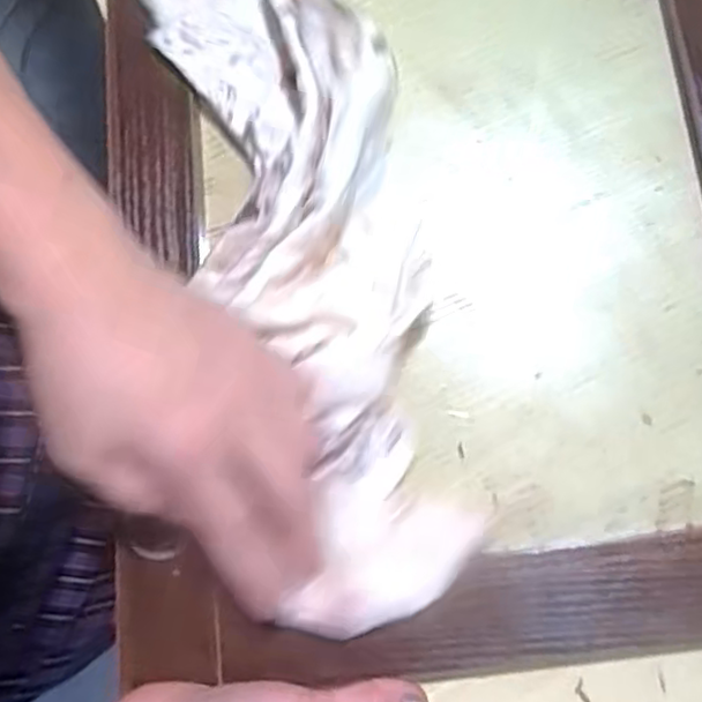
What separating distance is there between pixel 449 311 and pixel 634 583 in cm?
14.8

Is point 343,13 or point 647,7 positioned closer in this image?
point 343,13

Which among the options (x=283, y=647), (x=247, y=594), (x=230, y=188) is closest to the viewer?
(x=247, y=594)

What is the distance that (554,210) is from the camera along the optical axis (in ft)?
1.244

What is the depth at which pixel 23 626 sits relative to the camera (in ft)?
1.438

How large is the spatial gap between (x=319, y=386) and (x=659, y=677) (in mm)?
199

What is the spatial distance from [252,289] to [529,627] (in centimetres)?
19.2

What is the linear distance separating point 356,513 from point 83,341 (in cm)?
13.6

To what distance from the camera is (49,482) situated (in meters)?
0.396

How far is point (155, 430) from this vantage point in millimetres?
293

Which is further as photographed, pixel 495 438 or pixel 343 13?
pixel 495 438

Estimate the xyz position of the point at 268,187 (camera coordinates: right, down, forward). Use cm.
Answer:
(-3.9, -7.9, 36.2)

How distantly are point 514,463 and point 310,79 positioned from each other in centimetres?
20.8

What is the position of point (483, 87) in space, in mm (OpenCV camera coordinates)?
(71, -143, 392)

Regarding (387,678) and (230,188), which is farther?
(230,188)

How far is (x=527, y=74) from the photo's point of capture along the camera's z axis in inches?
15.36

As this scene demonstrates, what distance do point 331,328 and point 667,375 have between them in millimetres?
165

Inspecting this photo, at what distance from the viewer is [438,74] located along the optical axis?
39.3cm

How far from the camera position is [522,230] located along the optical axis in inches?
15.07

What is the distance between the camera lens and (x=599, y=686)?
0.354 metres

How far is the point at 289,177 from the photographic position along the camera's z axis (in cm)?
34.2

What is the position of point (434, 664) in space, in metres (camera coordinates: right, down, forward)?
(0.037, 0.134, 0.349)

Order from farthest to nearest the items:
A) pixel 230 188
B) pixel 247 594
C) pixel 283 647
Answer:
pixel 230 188 > pixel 283 647 > pixel 247 594
